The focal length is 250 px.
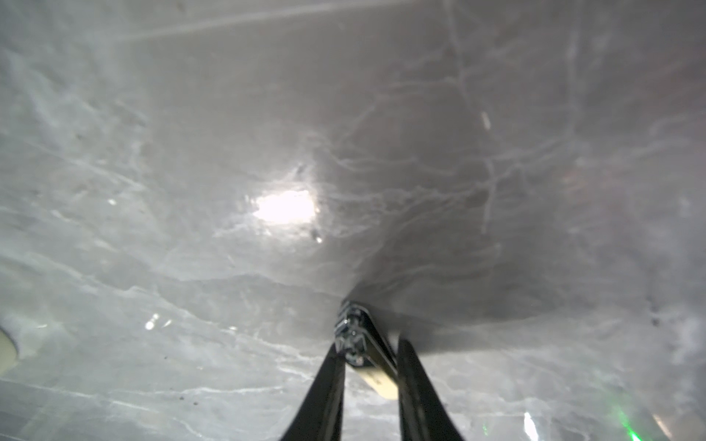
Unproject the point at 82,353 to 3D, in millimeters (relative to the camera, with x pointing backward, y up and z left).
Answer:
(-120, -61, 133)

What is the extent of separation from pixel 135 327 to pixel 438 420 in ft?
0.407

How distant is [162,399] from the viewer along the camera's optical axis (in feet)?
0.448

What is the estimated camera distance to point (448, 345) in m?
0.098

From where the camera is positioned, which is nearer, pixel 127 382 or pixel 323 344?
pixel 323 344

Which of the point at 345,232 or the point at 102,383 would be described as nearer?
the point at 345,232

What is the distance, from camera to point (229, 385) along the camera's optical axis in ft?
0.409

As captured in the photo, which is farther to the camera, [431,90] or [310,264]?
[310,264]

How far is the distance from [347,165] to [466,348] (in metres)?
0.083

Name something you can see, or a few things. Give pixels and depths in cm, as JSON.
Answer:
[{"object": "slim beige-and-silver nail clipper", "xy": [378, 376], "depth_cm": 9.6}, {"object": "grey marble desk", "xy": [191, 153], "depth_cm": 6.7}]

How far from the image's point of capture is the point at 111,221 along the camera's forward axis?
0.262ft

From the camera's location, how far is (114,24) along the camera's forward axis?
0.054 meters

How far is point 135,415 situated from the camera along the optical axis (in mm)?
149

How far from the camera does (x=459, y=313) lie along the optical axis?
0.089 m

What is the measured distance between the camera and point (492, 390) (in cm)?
11.0

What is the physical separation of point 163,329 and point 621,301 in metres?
0.173

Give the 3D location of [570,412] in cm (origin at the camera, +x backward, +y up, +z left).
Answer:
(-11.4, -8.4, -9.8)

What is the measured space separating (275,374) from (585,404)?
14.1 centimetres
